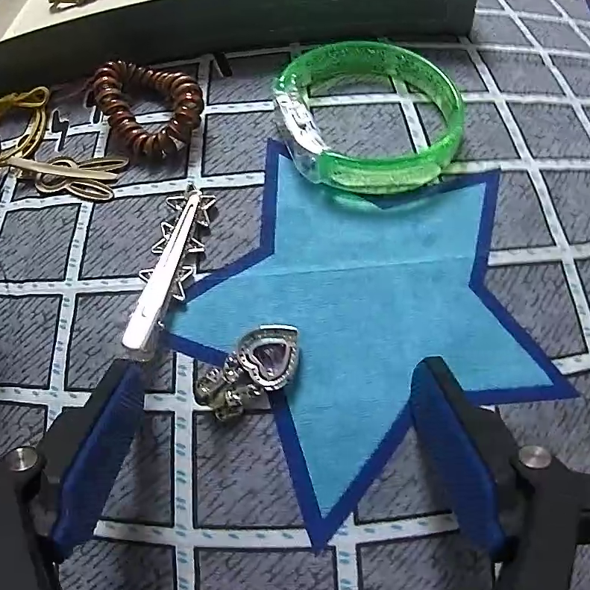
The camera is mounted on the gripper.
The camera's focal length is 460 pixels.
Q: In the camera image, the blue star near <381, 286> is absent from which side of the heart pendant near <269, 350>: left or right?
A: left
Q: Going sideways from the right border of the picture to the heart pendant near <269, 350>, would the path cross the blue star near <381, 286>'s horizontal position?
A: yes
